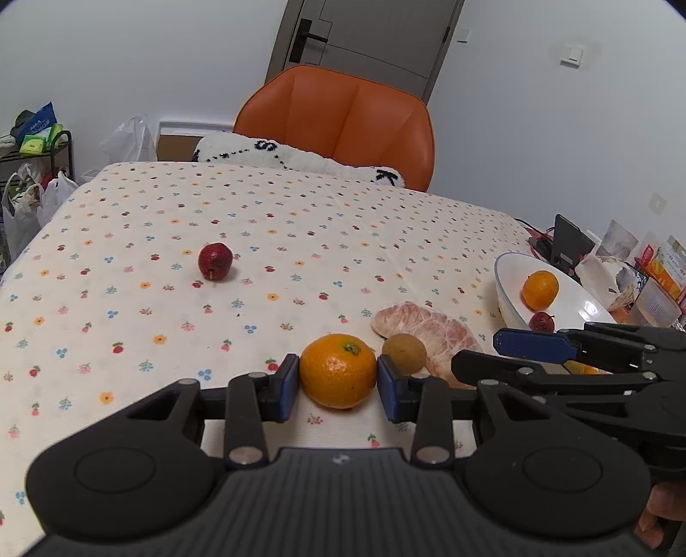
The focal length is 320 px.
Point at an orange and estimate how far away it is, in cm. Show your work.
Pixel: (337, 366)
Edge pixels: (337, 333), (337, 408)
Apparent span = 408 - 333 = 75 px
Actual span: about 3.6 cm
Depth = focal length * actual span / apparent span = 320 * 3.6 / 75 = 15.4 cm
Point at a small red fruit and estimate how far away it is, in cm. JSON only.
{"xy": [215, 258], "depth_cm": 19.9}
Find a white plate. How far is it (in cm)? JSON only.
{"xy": [575, 306], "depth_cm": 30.3}
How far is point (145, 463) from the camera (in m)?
0.049
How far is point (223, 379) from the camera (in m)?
0.153
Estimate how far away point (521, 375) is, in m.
0.124
